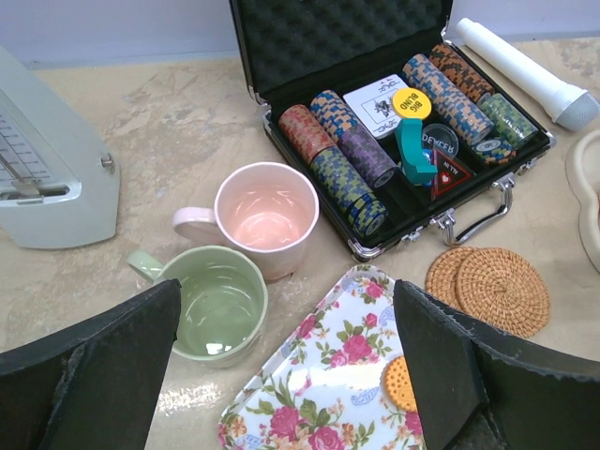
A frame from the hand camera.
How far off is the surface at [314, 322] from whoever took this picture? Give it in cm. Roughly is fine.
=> Looks like 35 centimetres.
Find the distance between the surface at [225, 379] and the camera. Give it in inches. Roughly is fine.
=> 13 inches from the camera.
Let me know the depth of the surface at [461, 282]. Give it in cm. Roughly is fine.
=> It's about 37 centimetres away.
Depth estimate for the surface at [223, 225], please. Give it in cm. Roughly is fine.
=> I'd estimate 31 centimetres.
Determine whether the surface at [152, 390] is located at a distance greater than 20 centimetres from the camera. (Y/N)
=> N.
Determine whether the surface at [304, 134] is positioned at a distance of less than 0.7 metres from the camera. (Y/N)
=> Y.
